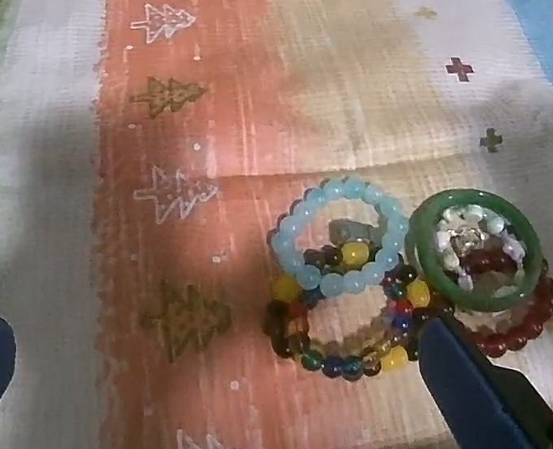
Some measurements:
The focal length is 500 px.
**How far is the spot at column 46, row 413 from the spot at column 15, row 113 (meters)? Number only.**
0.170

**i need the depth for the spot at column 46, row 413
Report lengths in meters. Number only.**
0.194

**Could you tell me how far apart the spot at column 286, row 216 and the spot at column 18, row 101 really are (meters)? Number only.**
0.171

**how far apart the spot at column 240, row 1 and the spot at column 289, row 158
Report lengths in meters. Number only.**
0.131

**From where this photo was taken, how far away is the spot at column 15, row 113 (meters)? Number only.**
0.256

**Check: the spot at column 526, row 351 nearer than 0.11 meters to camera?**
no

